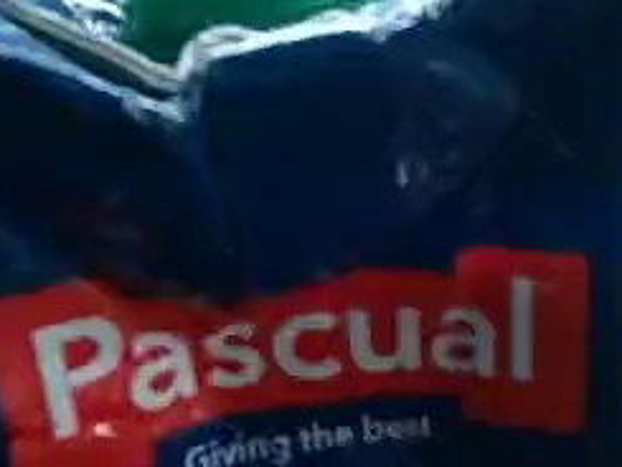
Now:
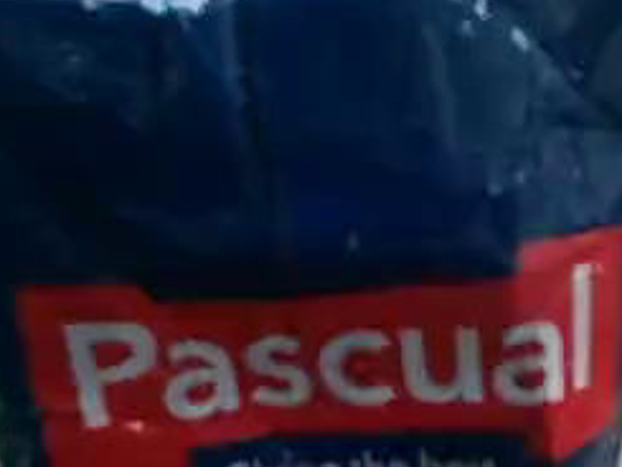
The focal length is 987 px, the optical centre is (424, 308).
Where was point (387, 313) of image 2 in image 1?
moved
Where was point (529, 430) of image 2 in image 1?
moved
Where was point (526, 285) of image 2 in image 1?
moved
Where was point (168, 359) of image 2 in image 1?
moved
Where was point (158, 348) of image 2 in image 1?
moved
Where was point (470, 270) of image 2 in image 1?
moved
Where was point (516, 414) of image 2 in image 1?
moved
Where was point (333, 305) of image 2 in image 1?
moved
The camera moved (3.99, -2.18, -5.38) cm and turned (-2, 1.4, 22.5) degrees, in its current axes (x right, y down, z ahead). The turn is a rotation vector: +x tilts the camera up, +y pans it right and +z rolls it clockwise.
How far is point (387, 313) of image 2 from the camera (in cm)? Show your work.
In image 1: it moved, so can't triangulate
Depth ≈ 7.3 cm
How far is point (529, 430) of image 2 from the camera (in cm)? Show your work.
In image 1: it moved, so can't triangulate
Depth ≈ 7.6 cm
